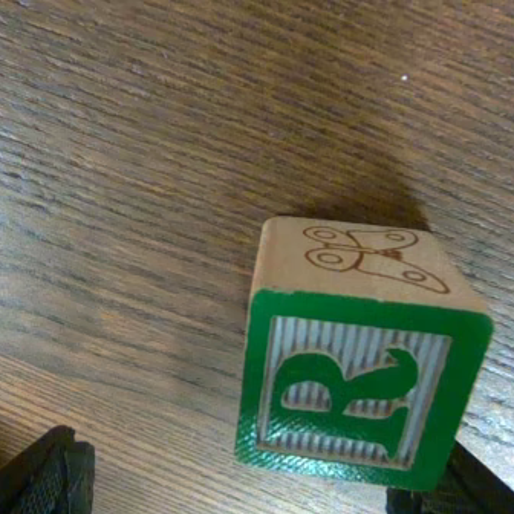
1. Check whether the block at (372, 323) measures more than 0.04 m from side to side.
No.
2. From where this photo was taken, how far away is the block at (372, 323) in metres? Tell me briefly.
It's roughly 0.061 m from the lens.
